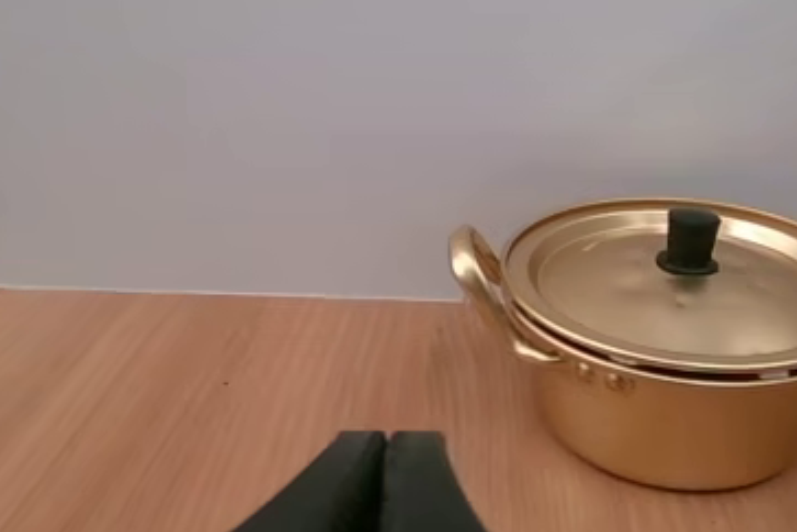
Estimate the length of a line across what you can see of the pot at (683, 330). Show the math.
True size ≈ 12.6 cm
Edge pixels: (691, 201), (691, 489)
Size in pixels = 489 - 201 = 288 px
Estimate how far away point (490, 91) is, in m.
0.465
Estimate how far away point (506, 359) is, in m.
0.458
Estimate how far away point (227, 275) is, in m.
0.518
